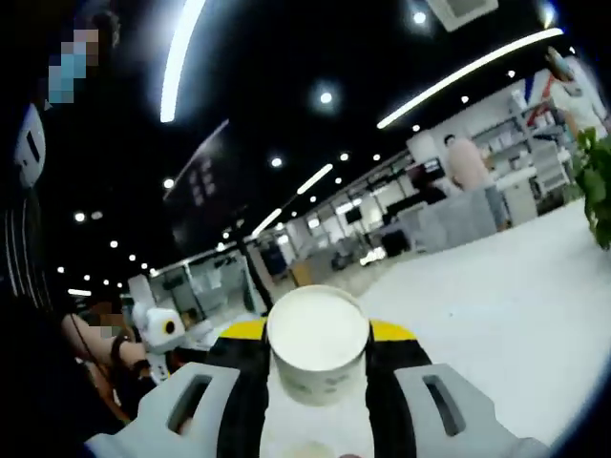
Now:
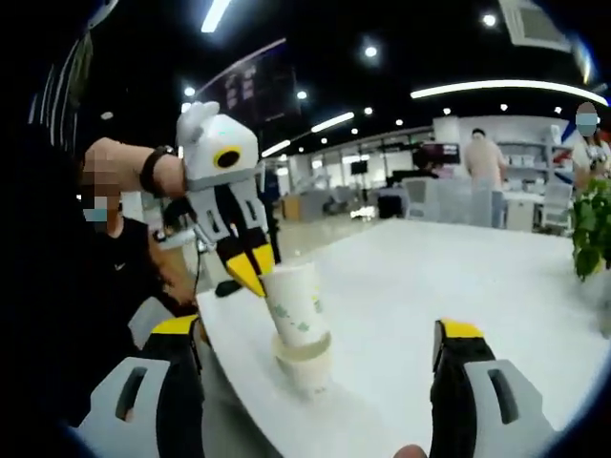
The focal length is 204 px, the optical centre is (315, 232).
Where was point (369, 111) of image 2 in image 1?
[346, 156]
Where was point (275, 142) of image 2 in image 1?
[266, 214]
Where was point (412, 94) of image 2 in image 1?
[379, 125]
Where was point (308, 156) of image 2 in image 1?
[303, 217]
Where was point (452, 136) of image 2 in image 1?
[429, 152]
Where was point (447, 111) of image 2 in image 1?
[416, 128]
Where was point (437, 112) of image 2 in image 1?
[408, 132]
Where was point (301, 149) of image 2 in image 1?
[294, 213]
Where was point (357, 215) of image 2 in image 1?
[366, 261]
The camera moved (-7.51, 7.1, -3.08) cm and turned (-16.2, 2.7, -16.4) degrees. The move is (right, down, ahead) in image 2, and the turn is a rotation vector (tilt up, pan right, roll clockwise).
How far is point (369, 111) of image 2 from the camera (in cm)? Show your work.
Same point in image 1: (346, 156)
Lens distortion: too large to triangulate
Depth by eye ~ 371.2 cm
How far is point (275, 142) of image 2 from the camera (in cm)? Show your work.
Same point in image 1: (266, 214)
Lens distortion: too large to triangulate
Depth by eye ~ 541.6 cm
